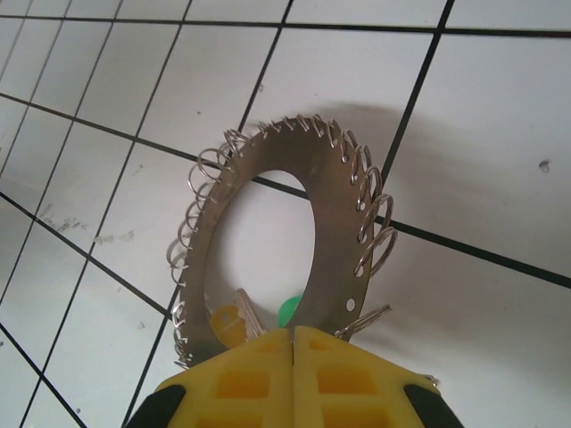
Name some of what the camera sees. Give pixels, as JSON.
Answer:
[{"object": "keys", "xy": [287, 312]}, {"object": "keyring", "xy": [337, 232]}]

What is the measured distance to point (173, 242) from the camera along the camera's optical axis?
0.234m

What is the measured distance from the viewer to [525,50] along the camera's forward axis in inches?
6.10

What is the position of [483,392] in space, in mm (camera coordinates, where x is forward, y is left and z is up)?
(138, -78, -69)

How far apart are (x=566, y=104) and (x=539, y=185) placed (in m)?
0.036

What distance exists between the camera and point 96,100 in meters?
0.316

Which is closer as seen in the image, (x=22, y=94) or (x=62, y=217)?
(x=62, y=217)

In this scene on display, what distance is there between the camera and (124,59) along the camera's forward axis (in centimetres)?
30.8

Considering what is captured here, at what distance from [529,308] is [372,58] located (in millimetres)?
142

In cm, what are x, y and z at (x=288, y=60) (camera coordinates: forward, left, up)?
(21.9, -0.2, 9.8)

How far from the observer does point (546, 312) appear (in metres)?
0.133

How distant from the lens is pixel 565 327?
130mm

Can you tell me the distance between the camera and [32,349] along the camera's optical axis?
0.941 ft

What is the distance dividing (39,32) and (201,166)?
1.099 feet

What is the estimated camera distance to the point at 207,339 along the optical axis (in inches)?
7.44

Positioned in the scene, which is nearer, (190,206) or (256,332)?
(256,332)

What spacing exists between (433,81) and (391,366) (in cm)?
15.0
